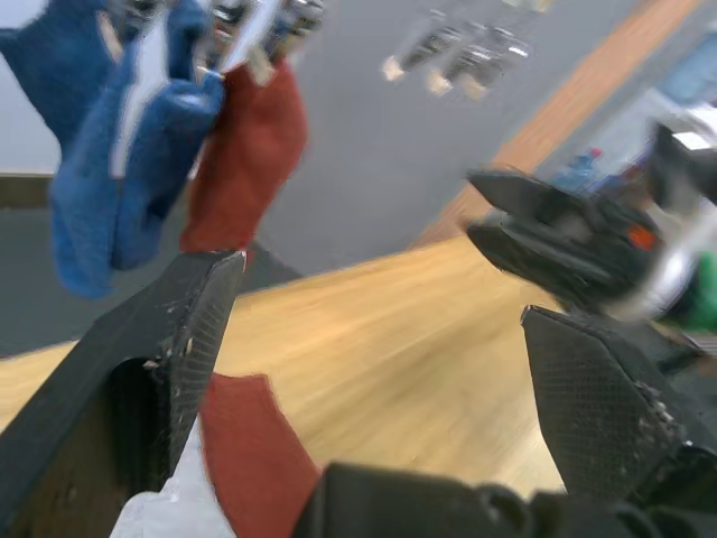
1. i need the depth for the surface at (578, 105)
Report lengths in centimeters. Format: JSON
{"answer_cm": 87.7}
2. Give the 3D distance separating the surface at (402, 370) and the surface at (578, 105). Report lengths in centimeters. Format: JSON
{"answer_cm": 75.6}
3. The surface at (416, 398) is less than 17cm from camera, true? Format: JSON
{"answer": false}
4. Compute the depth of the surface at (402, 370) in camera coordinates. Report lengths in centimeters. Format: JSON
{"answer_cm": 39.1}
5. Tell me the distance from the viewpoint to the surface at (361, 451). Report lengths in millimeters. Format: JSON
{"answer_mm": 323}
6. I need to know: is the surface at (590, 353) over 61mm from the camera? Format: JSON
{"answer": true}
